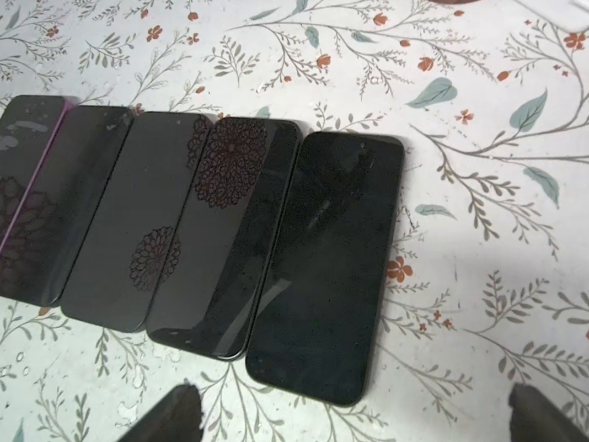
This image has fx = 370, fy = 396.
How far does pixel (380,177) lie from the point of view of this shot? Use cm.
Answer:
The depth is 22.1cm.
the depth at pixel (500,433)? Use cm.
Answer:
Around 16.9cm.
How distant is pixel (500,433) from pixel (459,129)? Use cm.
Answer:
About 15.9cm.
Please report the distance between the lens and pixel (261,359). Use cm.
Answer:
Depth: 21.7cm.
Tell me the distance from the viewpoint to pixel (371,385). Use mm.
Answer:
Roughly 198mm from the viewpoint.
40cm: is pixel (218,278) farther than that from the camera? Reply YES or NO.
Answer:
NO
